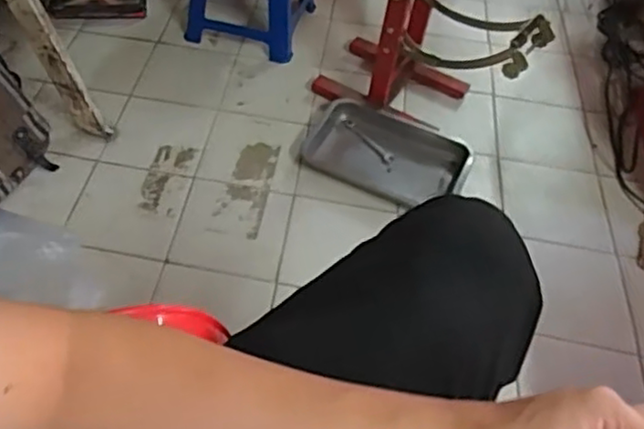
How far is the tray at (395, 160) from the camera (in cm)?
135.1
